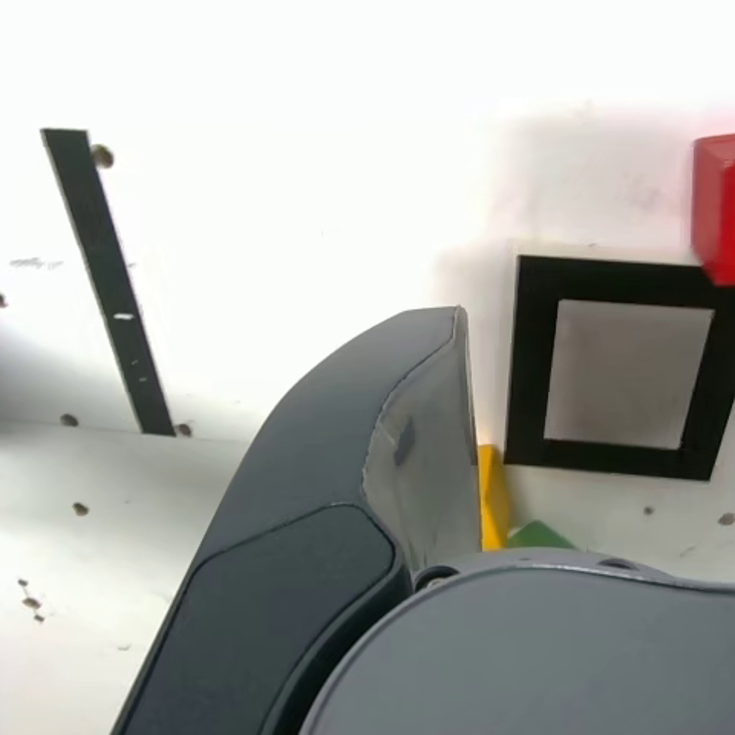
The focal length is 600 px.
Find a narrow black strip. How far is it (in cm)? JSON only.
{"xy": [84, 198], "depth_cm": 24.6}
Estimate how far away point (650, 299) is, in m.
0.24
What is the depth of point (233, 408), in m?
0.29
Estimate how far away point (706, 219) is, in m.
0.20
